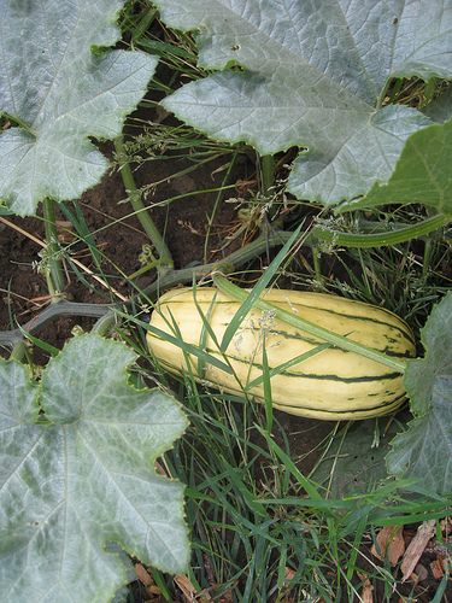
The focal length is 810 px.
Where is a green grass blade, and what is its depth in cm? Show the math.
Position in the image: (257, 291)
Opposite edges: (221, 350), (301, 224)
Size in pixels = √((301 − 221)² + (350 − 224)²) = 149 px
Physical size ≈ 10.6 cm
Distance = focal length × physical size ÷ size in pixels = 810 × 10.6 ÷ 149 = 57.6 cm
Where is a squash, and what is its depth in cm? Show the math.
Position in the image: (287, 343)
Opposite edges: (152, 326), (400, 374)
Size in pixels = √((400 − 152)² + (374 − 326)²) = 253 px
Physical size ≈ 18.6 cm
Distance = focal length × physical size ÷ size in pixels = 810 × 18.6 ÷ 253 = 59.5 cm
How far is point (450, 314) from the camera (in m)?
0.542
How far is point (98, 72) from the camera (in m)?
0.552
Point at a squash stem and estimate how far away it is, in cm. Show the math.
Position in the image: (309, 326)
Opposite edges: (212, 277), (403, 369)
Size in pixels = √((403 − 212)² + (369 − 277)²) = 212 px
Physical size ≈ 14.7 cm
Distance = focal length × physical size ÷ size in pixels = 810 × 14.7 ÷ 212 = 56.2 cm
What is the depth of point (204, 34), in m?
0.530
